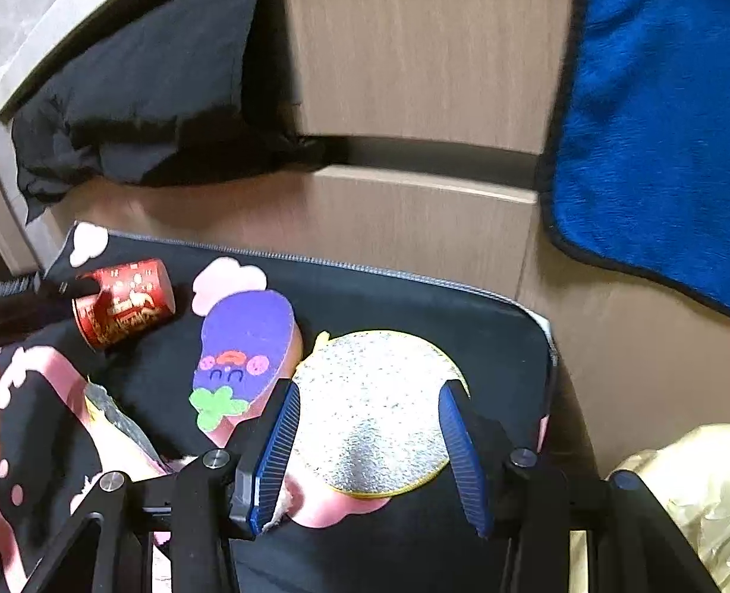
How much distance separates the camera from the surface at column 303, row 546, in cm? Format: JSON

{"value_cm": 15.7}

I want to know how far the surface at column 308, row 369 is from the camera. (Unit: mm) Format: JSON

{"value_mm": 221}

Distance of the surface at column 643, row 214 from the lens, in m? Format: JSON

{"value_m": 0.160}

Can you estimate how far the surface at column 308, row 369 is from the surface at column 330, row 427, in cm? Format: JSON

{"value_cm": 4.2}

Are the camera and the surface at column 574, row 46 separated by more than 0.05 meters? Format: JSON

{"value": true}

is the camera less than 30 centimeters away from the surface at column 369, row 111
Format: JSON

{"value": true}

